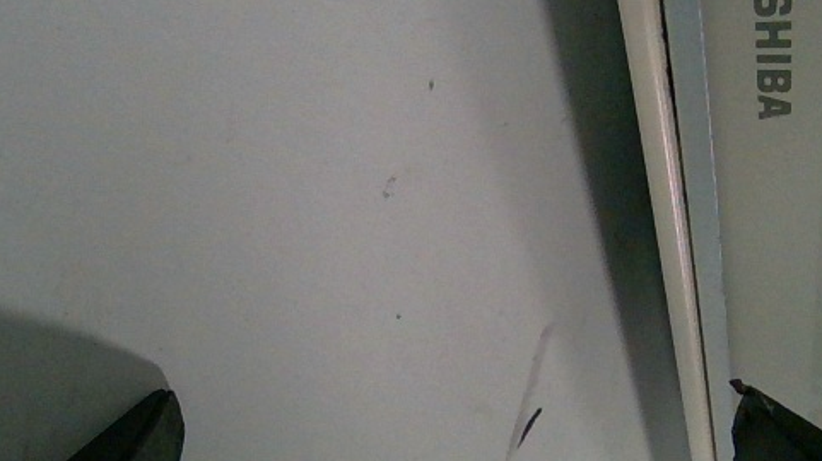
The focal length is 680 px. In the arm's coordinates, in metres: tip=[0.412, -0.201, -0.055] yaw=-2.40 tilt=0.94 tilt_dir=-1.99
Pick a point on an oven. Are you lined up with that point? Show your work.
Oven: at (781, 279)
Going straight down, the gripper lands at: (314, 357)
Offset right in the picture ≈ 0.104 m
Offset up in the picture ≈ 0.005 m
Picture right, in the arm's axes = (cos(yaw), sin(yaw)) = (cos(-2.40), sin(-2.40)) = (-0.737, -0.675)
Picture up, in the arm's axes = (-sin(yaw), cos(yaw)) = (0.675, -0.737)
Move = offset right × picture right + offset up × picture up = 0.104 × (-0.737, -0.675) + 0.005 × (0.675, -0.737) = (-0.073, -0.074) m
Target = tip + move = (0.412, -0.201) + (-0.073, -0.074) = (0.339, -0.275) m
Length of the move = √((-0.073)² + (-0.074)²) = 0.104 m
Lined up (within 0.02 m)? 0.104 ≥ 0.02, so no
